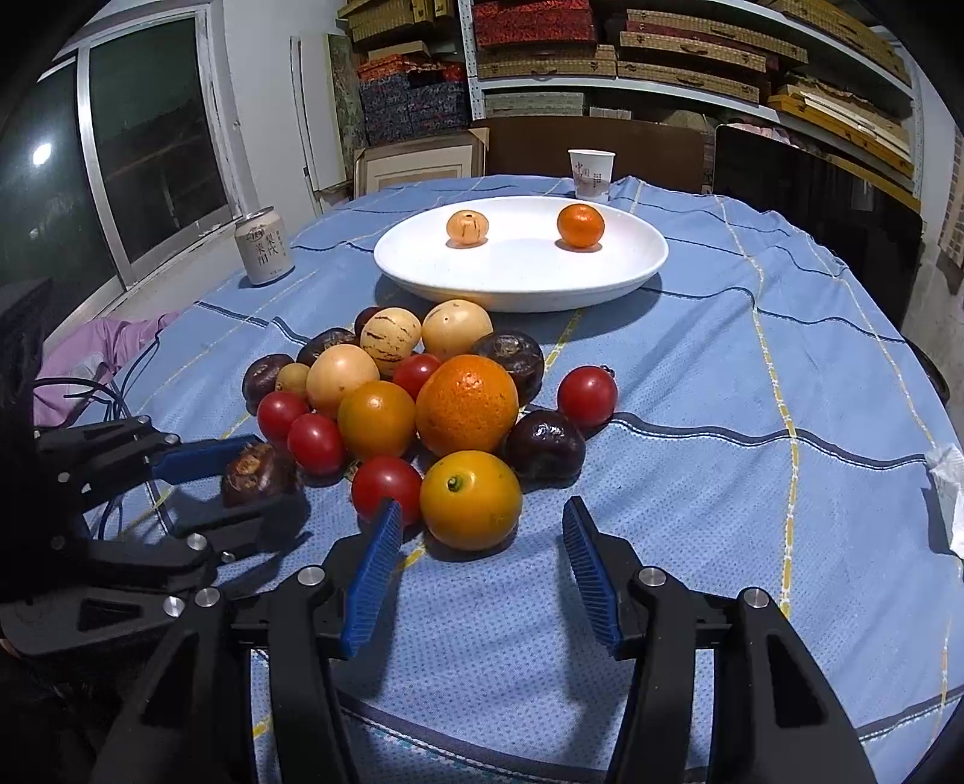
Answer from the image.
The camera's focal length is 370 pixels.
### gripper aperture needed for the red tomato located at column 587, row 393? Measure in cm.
My estimate is 2.9 cm.

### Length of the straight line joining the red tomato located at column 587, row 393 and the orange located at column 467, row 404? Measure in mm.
That's roughly 57 mm.

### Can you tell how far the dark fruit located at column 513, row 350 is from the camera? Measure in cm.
Estimated at 19.6 cm.

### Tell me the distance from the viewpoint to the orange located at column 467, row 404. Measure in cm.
Roughly 14.5 cm from the viewpoint.

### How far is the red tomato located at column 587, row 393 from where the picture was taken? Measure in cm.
Close to 16.4 cm.

